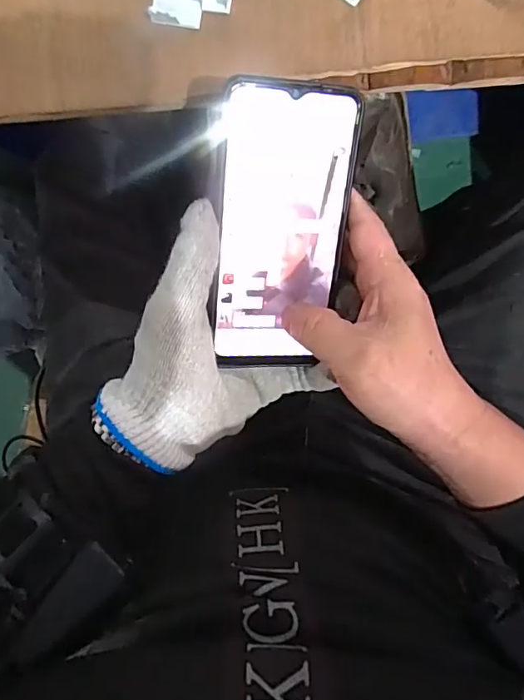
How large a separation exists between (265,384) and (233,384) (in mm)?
24

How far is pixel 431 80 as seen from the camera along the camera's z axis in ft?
0.97

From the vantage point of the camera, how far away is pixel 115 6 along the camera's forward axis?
0.30m

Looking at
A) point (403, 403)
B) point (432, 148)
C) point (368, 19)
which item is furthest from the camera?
point (432, 148)

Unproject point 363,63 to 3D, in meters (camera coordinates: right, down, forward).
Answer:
(0.061, -0.172, 0.294)

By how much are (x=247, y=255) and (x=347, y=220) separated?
0.200 feet

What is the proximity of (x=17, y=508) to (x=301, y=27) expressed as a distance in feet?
1.05

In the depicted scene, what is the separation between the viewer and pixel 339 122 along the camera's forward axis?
26.6 centimetres

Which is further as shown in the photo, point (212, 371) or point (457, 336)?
point (457, 336)

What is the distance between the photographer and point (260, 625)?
0.26 m

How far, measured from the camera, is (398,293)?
0.887 ft

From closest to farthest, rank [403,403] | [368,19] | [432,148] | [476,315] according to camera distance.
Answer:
1. [403,403]
2. [368,19]
3. [476,315]
4. [432,148]

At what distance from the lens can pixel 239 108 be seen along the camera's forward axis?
0.828ft

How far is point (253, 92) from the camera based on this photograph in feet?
0.82

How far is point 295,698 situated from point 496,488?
13.4cm

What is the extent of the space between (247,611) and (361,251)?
0.19 meters

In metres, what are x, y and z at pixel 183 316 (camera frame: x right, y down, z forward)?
(-0.043, -0.019, 0.278)

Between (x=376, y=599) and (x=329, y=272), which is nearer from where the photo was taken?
(x=376, y=599)

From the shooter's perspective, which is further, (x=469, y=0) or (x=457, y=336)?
(x=457, y=336)

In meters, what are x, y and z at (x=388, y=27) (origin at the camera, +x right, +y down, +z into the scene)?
(0.075, -0.191, 0.290)

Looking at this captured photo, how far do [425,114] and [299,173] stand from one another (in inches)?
26.34

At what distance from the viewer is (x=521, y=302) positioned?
15.87 inches

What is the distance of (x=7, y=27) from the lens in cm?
30.1
